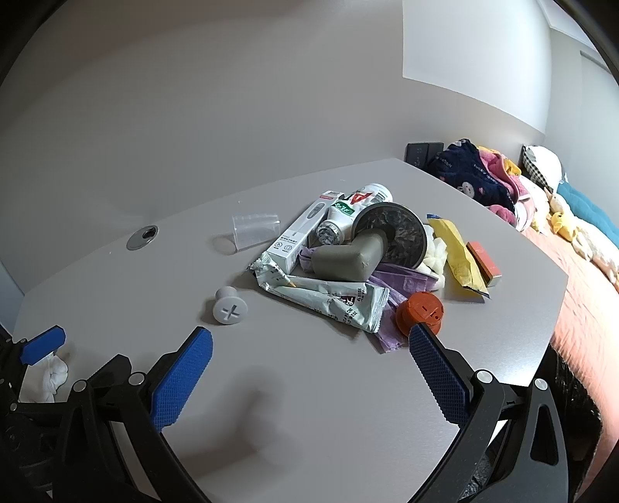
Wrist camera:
**Could you tell me how far apart the grey block @ (348,259) and the spot at (210,437) really are in cm?**
Roughly 19.6cm.

**Calculate the distance from the spot at (453,426) to the spot at (423,268). Answer in cm.**
Roughly 16.0cm.

**Depth estimate for the grey block @ (348,259), please. Answer in cm.**
Roughly 21.7cm.

